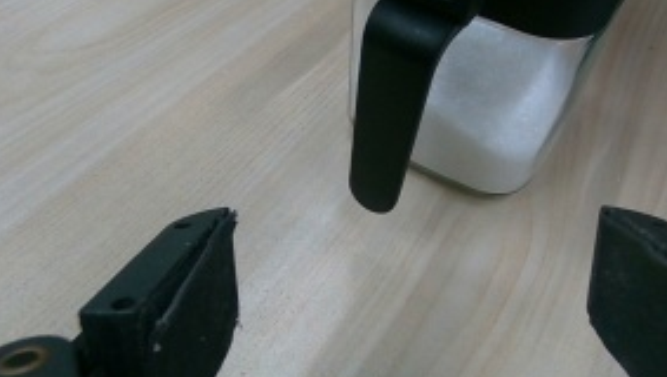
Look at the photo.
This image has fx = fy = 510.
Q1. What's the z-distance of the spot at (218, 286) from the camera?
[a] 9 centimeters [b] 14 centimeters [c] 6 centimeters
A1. a

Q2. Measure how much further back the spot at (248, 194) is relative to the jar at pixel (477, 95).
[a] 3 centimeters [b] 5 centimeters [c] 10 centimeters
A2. a

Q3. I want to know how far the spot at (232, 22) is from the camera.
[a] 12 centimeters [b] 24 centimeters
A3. b

